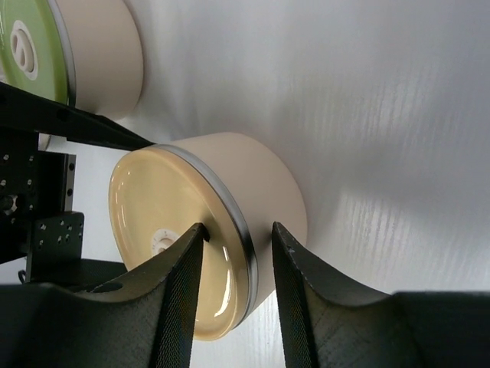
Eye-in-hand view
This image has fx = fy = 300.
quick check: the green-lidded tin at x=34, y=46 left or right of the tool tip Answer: It's left for the green-lidded tin at x=34, y=46.
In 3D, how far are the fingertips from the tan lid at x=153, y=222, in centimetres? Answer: Something like 5.6 centimetres.
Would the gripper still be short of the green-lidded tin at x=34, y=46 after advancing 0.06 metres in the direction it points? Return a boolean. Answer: True
